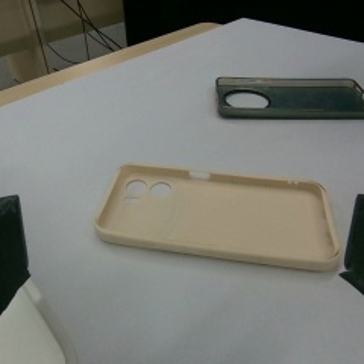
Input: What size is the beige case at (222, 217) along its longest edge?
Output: about 17.4 centimetres
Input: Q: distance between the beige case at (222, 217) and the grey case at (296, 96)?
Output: about 21.6 centimetres
